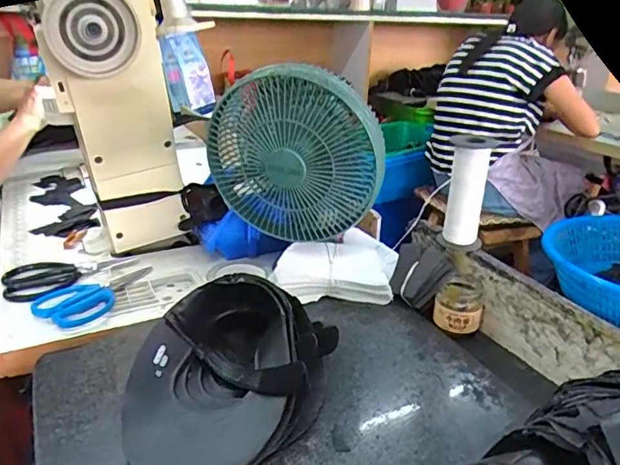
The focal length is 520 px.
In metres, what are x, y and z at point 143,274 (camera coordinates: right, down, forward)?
(-0.260, 0.066, 0.810)

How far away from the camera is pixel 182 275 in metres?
0.818

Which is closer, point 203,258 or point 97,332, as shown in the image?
point 97,332

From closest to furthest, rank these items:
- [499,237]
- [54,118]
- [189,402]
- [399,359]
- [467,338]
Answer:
1. [189,402]
2. [399,359]
3. [467,338]
4. [54,118]
5. [499,237]

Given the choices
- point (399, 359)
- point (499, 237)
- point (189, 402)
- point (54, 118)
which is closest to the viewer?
point (189, 402)

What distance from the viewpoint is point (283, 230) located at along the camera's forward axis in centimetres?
75.0

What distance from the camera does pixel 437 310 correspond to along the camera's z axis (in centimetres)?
69.8

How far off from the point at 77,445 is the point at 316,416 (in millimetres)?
227

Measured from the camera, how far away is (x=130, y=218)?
84.0cm

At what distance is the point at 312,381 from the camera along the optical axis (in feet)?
1.809

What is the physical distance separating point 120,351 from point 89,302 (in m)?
0.140

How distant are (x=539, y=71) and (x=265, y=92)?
1332 mm

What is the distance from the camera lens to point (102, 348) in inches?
24.44

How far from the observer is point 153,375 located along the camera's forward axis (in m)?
0.523

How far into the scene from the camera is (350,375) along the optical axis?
0.581 m

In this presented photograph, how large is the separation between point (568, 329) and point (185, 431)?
42.7 centimetres

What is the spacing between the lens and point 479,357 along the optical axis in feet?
2.148

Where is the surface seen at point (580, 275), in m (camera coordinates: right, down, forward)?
(0.677, 0.107, 1.300)

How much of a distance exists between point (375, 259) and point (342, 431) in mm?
286

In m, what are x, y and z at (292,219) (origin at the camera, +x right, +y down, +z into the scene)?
(-0.025, -0.019, 0.734)

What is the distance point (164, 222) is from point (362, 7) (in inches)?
69.56

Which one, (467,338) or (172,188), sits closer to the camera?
(467,338)

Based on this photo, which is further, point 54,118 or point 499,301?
point 54,118
